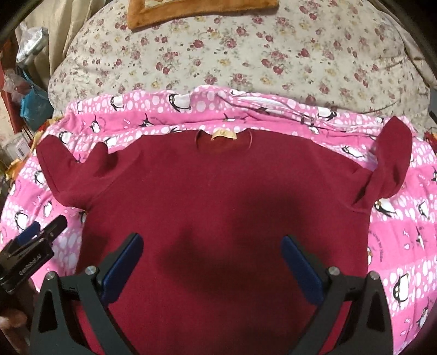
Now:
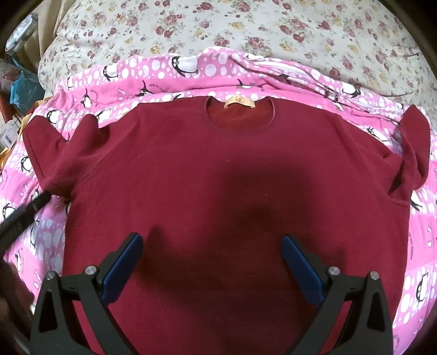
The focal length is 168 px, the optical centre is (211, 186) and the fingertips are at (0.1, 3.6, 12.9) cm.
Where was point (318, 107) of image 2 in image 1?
[293, 134]
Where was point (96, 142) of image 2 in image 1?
[107, 165]
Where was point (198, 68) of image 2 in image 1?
[191, 105]
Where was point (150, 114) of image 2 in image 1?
[152, 145]
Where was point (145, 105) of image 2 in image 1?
[147, 136]
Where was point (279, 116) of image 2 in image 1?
[255, 145]
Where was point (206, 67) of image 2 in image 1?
[197, 103]
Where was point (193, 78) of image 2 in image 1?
[186, 113]
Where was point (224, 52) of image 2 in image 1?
[212, 90]
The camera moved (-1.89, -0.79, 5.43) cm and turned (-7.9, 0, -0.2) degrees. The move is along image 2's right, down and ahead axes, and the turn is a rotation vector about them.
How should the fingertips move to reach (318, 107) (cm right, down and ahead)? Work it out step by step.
Same point in image 1: (293, 134)
Lens distortion: too large to triangulate
Estimated depth ≈ 21.6 cm
Right of the camera ≈ 18.2 cm
Down from the camera ≈ -13.3 cm
Offset = (right, down, depth) − fingertips = (18.2, -13.3, 21.6) − (0.1, 3.6, 12.9) = (18.1, -16.9, 8.7) cm
Between the fingers? no
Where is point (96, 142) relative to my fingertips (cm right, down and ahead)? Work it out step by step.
Same point in image 1: (107, 165)
Lens distortion: too large to triangulate
Estimated depth ≈ 19.4 cm
Right of the camera ≈ -16.5 cm
Down from the camera ≈ -6.4 cm
Offset = (right, down, depth) − fingertips = (-16.5, -6.4, 19.4) − (0.1, 3.6, 12.9) = (-16.6, -10.0, 6.5) cm
Between the fingers? no
